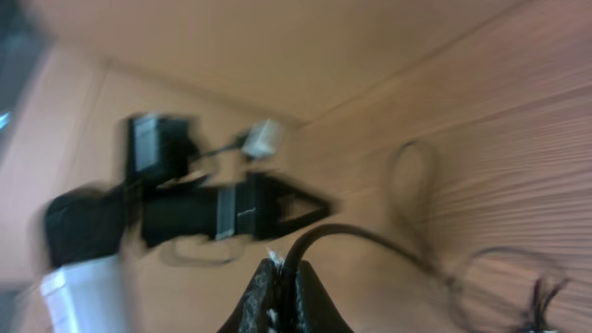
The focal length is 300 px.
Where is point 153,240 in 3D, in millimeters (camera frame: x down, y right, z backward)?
(75, -138, -293)

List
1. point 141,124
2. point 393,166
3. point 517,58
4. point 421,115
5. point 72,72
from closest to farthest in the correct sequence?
point 141,124 < point 517,58 < point 421,115 < point 393,166 < point 72,72

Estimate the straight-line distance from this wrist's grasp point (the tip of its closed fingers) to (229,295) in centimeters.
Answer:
95.5

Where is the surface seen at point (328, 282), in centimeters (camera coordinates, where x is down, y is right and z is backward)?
(28.9, 8.7, -73.6)

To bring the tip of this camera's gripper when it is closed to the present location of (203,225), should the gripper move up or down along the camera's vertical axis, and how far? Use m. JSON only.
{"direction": "down", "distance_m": 0.025}

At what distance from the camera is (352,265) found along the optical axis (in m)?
0.67

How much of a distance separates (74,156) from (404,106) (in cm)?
87.1

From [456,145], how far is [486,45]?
0.553ft

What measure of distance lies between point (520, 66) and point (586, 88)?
0.309 ft

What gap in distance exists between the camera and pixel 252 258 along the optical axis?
992 mm

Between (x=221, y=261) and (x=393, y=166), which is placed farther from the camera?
(x=221, y=261)

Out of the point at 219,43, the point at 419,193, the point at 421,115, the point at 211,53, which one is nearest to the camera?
the point at 419,193

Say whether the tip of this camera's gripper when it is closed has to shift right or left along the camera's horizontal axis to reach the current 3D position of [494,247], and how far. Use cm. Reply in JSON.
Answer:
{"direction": "right", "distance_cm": 27.3}

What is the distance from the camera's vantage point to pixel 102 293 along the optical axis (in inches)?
10.59

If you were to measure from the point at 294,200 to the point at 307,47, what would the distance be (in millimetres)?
436

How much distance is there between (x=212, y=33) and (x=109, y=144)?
18.44 inches

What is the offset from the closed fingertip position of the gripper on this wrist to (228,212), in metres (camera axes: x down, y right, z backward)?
(0.012, -0.063, -0.203)

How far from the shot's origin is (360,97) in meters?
0.80

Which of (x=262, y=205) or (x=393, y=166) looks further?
(x=393, y=166)

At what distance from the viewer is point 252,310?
62 millimetres

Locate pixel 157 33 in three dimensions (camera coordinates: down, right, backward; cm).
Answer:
(-30.5, -31.5, -69.3)

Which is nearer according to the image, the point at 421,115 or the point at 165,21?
the point at 421,115

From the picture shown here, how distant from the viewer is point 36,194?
2.581 ft

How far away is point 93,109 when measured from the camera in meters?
0.86

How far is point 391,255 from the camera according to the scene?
1.866 feet

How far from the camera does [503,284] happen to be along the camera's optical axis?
1.258 feet

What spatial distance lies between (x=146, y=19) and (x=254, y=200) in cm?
57.8
